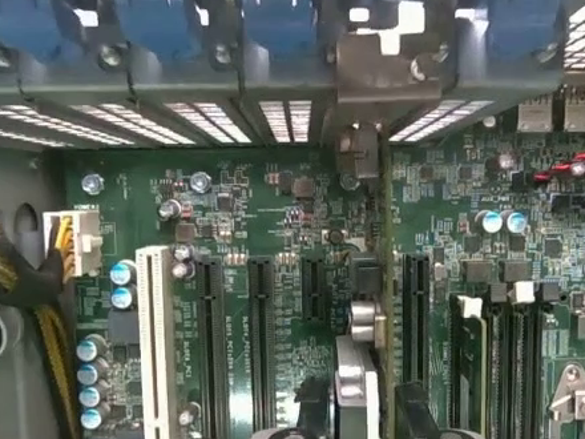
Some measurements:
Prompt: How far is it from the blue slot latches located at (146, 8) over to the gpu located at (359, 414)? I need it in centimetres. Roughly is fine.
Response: 11 centimetres

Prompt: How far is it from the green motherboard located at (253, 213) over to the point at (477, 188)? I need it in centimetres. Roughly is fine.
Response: 9 centimetres

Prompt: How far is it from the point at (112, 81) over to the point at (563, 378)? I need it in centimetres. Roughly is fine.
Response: 20 centimetres

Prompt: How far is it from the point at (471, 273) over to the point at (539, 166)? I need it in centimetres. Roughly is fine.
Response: 5 centimetres

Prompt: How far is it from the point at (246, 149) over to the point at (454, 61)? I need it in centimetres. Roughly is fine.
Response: 12 centimetres

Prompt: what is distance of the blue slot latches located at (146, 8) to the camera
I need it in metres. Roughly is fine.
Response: 0.09 metres

